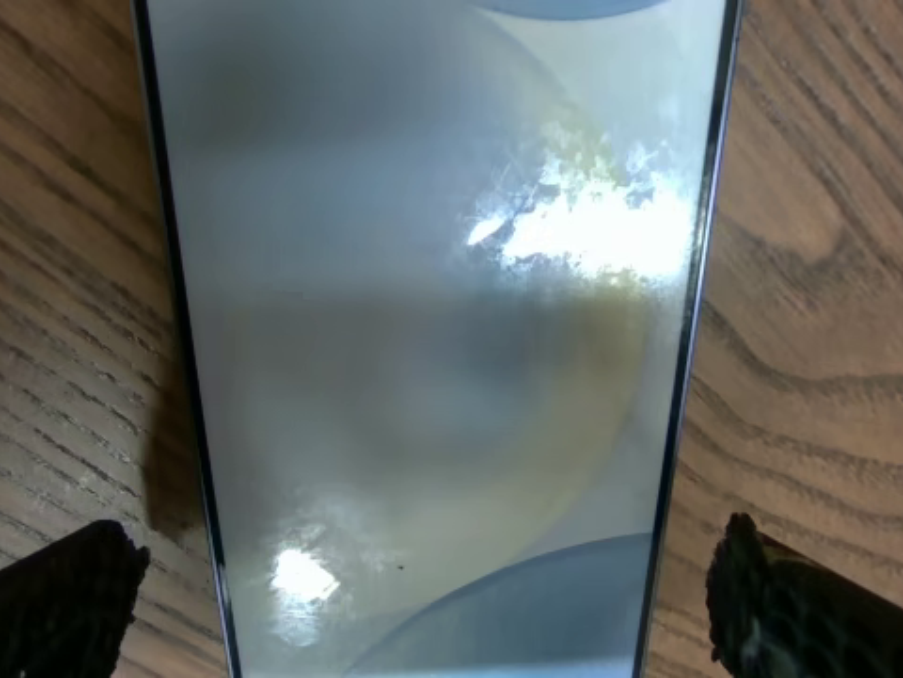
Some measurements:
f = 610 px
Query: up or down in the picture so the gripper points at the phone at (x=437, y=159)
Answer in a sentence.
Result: The gripper, to aim squarely at the phone, must move in the image up.
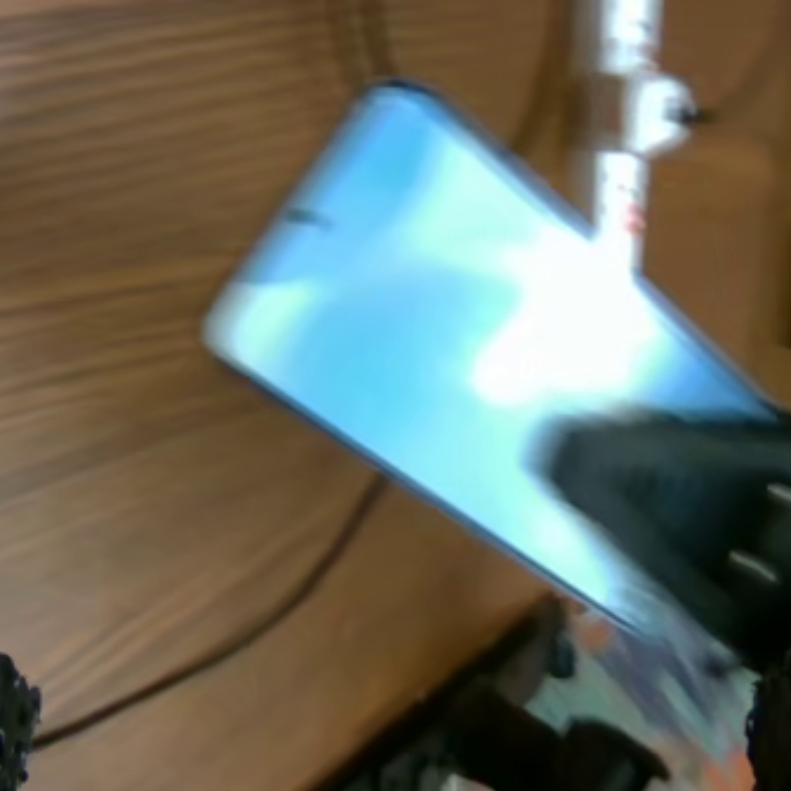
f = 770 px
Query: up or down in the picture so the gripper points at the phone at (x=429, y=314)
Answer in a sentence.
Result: The gripper, to aim squarely at the phone, must move in the image up.
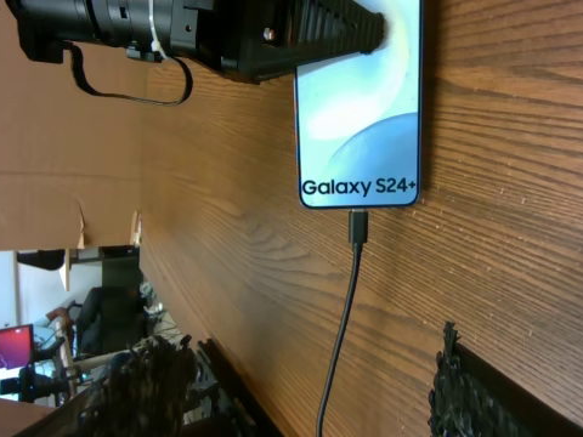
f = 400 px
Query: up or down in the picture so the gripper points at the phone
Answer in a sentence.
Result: The gripper, to aim squarely at the phone, must move in the image up.
